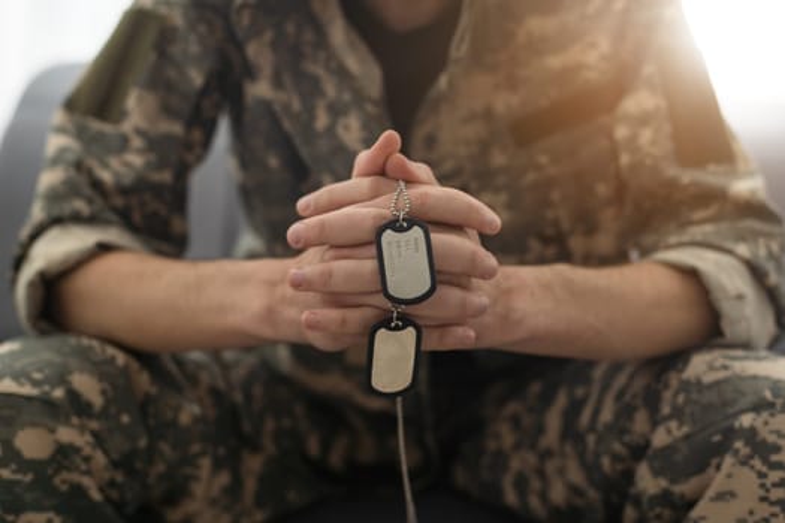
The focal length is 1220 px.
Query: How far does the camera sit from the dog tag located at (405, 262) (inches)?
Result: 29.4 inches.
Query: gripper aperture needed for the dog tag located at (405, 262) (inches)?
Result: 1.3 inches.
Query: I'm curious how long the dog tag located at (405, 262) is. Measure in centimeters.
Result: 5.2 centimeters.
